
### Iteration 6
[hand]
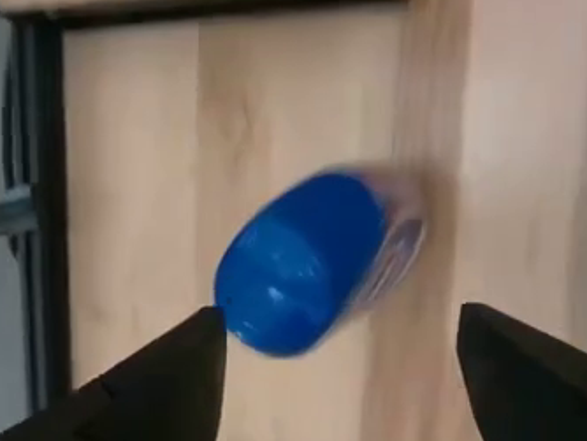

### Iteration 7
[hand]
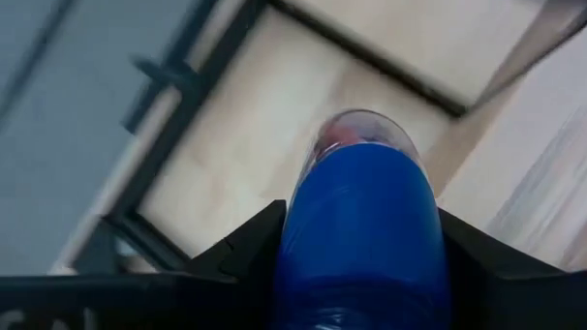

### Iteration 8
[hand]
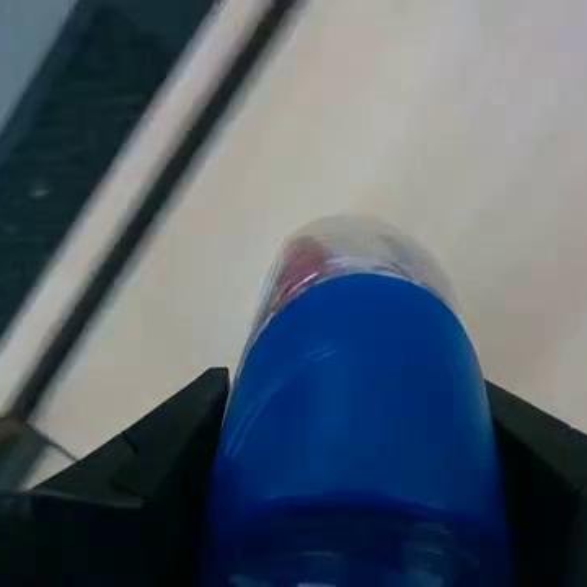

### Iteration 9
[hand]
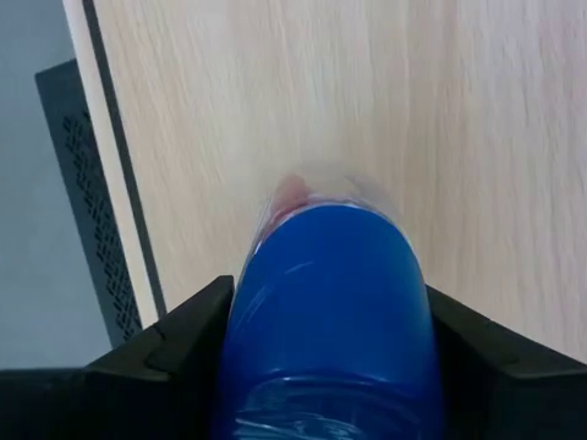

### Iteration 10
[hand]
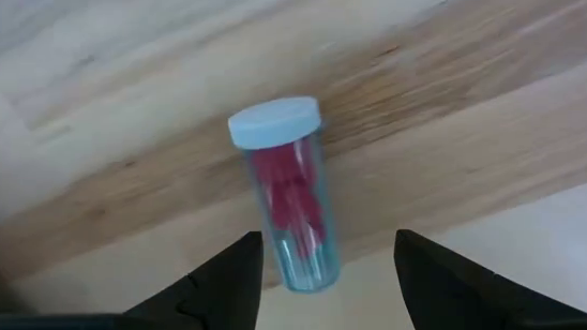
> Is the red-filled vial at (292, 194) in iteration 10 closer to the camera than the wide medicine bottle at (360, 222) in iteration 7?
no
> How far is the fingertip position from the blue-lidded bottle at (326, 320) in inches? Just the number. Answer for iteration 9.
1.6
